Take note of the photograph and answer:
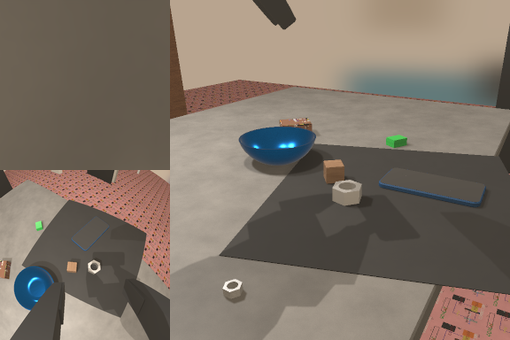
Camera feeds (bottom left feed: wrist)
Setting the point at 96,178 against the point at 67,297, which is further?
the point at 96,178

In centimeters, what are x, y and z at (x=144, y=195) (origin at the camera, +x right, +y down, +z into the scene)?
(128.2, -122.6, 171.9)

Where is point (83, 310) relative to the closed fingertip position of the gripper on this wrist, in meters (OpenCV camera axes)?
(-0.012, 0.140, 0.200)

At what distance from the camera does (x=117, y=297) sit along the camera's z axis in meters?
0.32

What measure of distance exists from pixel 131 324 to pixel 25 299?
370mm

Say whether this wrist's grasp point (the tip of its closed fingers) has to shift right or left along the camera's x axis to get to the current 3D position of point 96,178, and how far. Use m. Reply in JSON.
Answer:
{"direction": "right", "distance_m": 0.276}

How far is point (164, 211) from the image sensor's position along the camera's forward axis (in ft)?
5.36

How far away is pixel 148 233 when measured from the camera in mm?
1376

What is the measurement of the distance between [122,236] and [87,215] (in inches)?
6.62

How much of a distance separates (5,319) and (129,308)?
1.483 ft

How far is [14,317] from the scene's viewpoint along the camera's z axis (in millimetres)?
263

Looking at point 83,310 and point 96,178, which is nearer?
point 83,310

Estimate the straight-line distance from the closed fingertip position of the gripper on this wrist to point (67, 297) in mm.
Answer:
242

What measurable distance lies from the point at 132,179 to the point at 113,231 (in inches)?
102.60

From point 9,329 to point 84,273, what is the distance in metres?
0.36

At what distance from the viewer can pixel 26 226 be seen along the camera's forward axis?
38.6 cm

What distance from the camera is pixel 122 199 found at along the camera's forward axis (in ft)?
5.19

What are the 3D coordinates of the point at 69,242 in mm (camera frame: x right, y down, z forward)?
(-55, -45, 370)

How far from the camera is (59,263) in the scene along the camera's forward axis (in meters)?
0.34

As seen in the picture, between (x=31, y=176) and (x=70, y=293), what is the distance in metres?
2.79

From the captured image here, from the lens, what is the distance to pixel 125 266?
355 millimetres

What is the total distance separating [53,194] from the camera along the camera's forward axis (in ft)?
1.50

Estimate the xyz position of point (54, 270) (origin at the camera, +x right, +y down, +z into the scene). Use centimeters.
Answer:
(-10.2, 5.0, 33.3)
